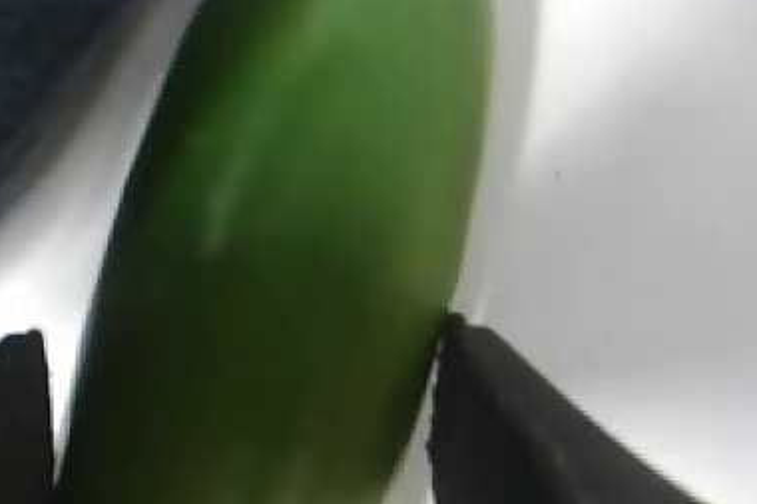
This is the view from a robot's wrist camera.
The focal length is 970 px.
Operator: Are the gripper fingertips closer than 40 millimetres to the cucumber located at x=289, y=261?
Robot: Yes.
